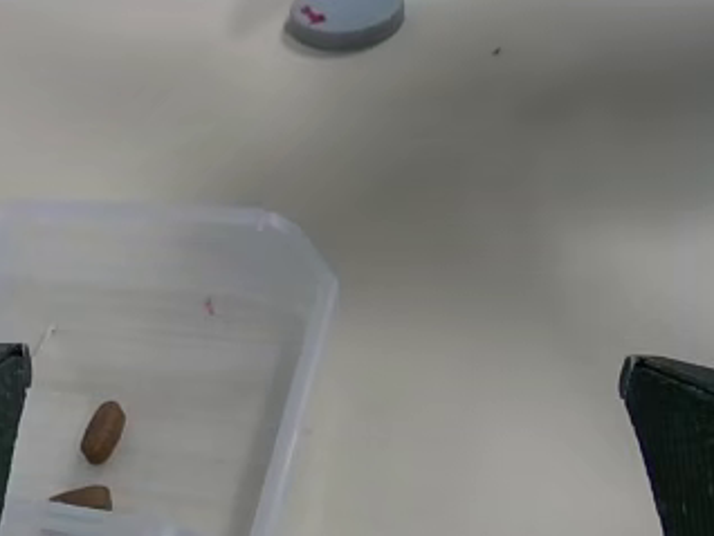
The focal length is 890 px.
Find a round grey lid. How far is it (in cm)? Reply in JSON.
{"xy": [346, 12], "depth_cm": 39.5}
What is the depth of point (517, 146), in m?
0.319
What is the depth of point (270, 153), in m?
0.340
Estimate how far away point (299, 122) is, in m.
0.353
